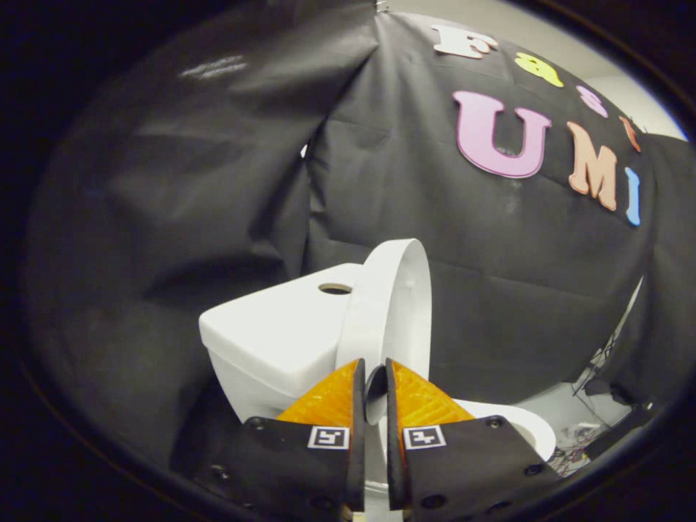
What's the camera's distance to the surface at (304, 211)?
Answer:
about 544 millimeters
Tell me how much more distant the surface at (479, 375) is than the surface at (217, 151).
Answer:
about 383 millimeters
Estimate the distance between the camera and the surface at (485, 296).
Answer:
about 594 millimeters
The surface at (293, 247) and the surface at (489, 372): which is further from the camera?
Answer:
the surface at (489, 372)
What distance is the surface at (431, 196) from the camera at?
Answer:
about 580 millimeters
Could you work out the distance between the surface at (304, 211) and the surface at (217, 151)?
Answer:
about 296 millimeters
